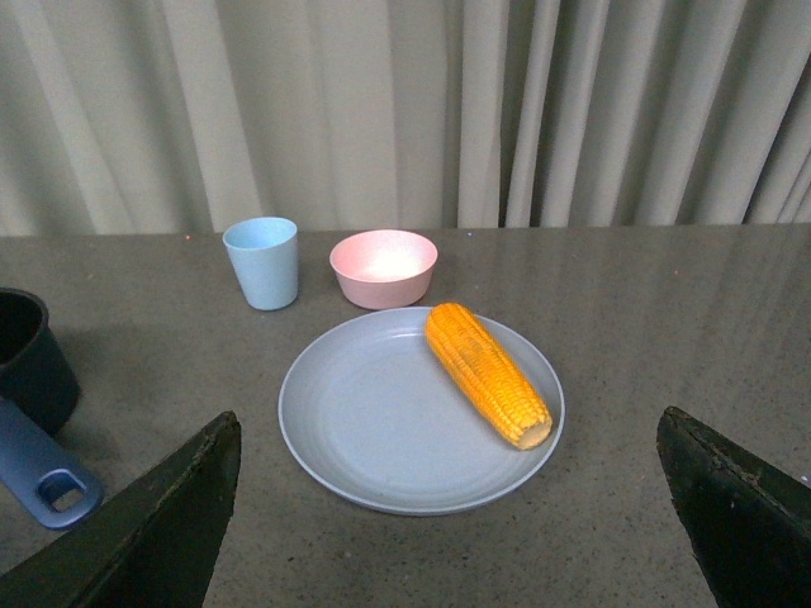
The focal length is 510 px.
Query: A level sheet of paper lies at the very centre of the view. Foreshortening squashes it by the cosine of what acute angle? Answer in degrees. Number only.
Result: 57
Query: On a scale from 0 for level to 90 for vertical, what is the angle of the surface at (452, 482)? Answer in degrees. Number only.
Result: 1
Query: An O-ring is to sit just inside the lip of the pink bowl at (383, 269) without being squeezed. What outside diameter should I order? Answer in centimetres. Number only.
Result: 10.7
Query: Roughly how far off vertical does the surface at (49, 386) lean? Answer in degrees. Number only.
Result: 5
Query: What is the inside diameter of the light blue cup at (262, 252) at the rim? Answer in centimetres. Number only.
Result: 7.0
